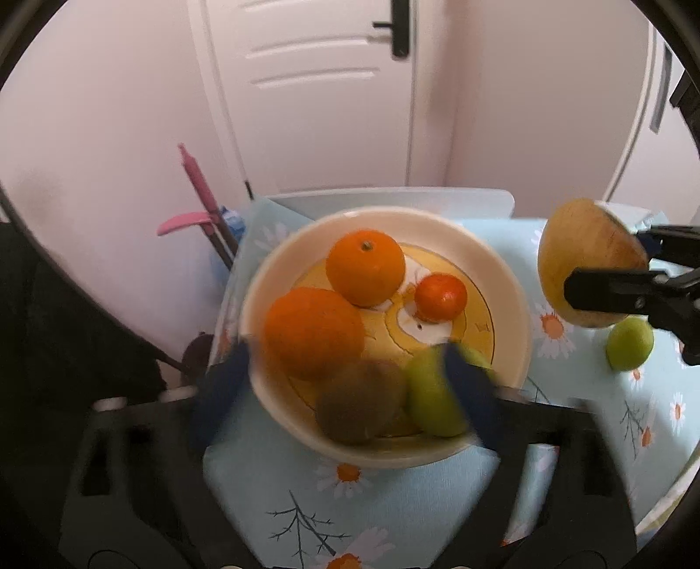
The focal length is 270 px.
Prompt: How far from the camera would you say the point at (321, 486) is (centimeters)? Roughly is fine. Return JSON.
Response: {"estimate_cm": 13}

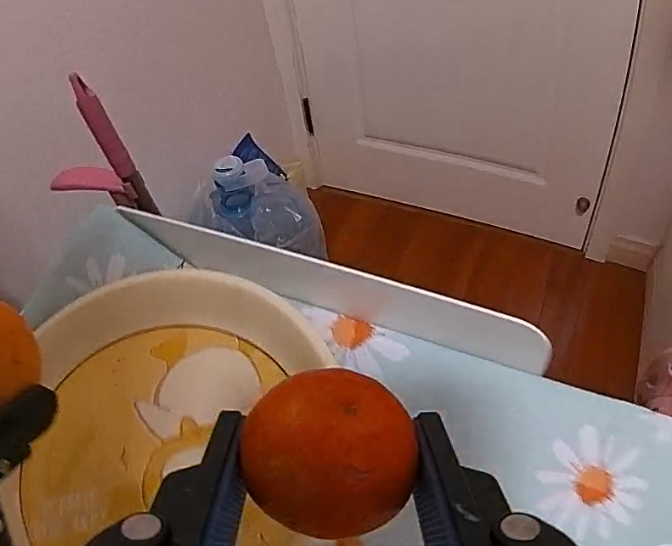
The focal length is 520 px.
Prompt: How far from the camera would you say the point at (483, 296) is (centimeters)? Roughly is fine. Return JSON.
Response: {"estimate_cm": 121}

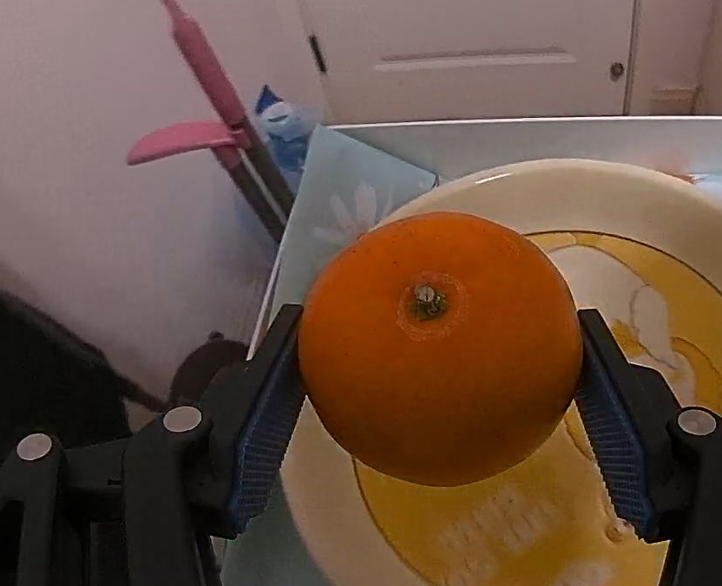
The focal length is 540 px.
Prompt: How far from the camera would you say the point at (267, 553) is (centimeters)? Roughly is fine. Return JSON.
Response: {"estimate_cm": 18}

